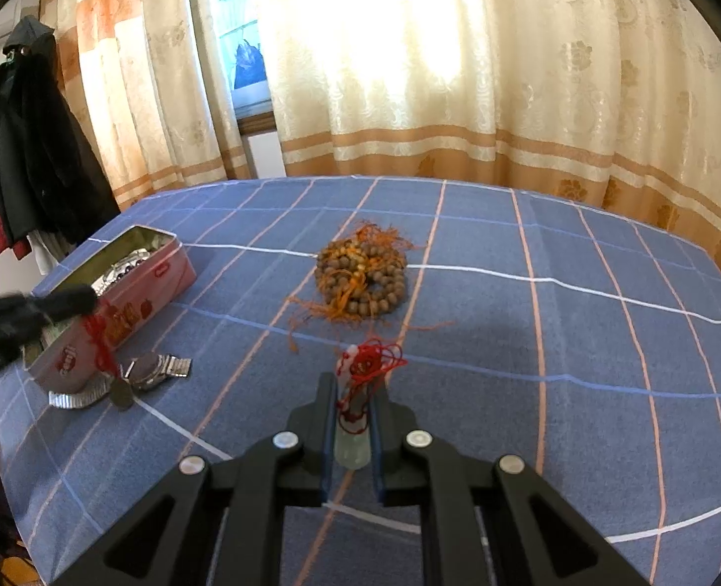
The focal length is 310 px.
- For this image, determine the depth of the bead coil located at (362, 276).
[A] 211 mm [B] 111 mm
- A
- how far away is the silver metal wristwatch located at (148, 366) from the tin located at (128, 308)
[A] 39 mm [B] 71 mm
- B
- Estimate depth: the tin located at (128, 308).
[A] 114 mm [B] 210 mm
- B
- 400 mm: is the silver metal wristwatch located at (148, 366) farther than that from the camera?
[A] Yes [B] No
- B
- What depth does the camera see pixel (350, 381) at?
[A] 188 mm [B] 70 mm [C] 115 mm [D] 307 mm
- C
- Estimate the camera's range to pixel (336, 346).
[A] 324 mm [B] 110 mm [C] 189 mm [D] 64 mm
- C
